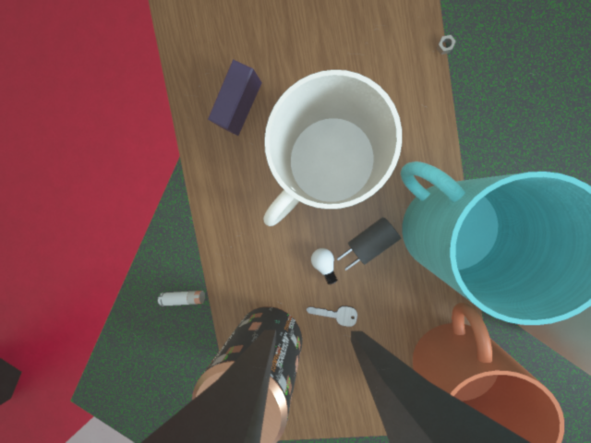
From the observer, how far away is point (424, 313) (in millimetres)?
281

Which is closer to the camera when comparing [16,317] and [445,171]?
[445,171]

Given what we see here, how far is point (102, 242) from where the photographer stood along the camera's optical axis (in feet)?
4.322

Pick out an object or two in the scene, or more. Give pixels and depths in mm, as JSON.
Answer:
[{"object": "battery", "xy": [181, 298], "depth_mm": 301}, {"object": "plug", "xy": [372, 242], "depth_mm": 254}, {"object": "can", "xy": [280, 366], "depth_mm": 213}, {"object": "key", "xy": [340, 314], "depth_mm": 289}, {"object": "bulb", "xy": [324, 264], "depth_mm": 267}, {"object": "mug", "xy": [331, 142], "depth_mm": 274}]

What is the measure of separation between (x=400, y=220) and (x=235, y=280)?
190mm

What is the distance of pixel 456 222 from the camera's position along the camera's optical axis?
162 mm

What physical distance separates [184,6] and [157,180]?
1.098m

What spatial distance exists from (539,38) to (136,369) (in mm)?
554

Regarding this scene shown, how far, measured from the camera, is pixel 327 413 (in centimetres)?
30.5

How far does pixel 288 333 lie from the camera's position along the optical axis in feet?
0.859

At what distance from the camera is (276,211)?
0.664 ft

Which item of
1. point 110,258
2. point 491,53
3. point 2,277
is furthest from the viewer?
point 2,277

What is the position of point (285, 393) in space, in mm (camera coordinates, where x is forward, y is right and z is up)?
(200, -7, -128)

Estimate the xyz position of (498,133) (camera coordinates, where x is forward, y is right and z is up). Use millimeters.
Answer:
(257, 193, 84)

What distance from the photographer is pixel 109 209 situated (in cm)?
129.7

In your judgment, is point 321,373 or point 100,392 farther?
point 100,392

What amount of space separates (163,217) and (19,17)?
5.818ft

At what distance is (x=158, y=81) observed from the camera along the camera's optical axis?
120.8cm
